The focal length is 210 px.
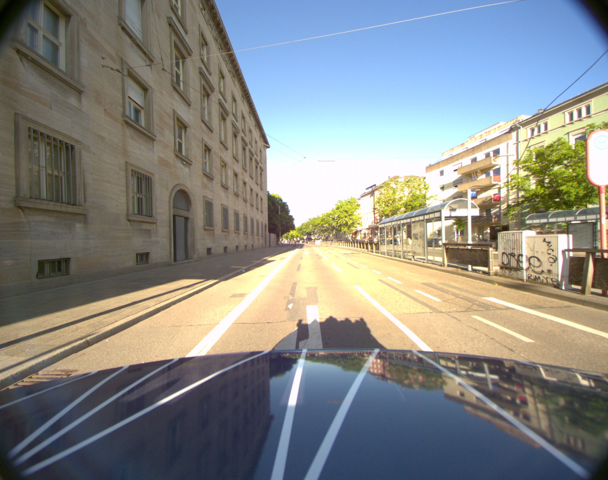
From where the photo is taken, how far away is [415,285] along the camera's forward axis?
7173mm

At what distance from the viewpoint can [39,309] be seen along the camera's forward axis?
501 centimetres

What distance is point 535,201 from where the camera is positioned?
886 inches

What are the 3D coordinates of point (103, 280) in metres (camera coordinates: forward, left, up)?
(7.77, 7.35, -1.38)

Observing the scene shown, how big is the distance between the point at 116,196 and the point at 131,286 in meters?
3.78

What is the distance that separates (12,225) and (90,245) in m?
2.02

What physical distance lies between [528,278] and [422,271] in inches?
161

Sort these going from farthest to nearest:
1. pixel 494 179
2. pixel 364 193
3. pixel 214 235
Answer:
pixel 364 193, pixel 494 179, pixel 214 235

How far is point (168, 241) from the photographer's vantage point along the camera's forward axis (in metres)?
11.5

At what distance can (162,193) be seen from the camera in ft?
36.6

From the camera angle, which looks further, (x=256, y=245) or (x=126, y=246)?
(x=256, y=245)

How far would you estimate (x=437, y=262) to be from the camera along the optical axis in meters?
12.4

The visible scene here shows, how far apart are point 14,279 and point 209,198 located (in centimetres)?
1194

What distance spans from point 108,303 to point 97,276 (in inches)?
122

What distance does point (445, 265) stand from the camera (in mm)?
10968

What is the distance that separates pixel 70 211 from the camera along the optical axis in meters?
6.63

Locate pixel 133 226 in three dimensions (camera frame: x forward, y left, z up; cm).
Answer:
(919, 740, 66)

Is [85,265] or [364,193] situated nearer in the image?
[85,265]

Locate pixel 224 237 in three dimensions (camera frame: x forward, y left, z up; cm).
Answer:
(1938, 731, 41)

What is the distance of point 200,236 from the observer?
49.5 ft

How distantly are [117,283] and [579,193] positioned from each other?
3198 cm

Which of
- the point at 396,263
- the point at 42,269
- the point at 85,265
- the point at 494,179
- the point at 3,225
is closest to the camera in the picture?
the point at 3,225
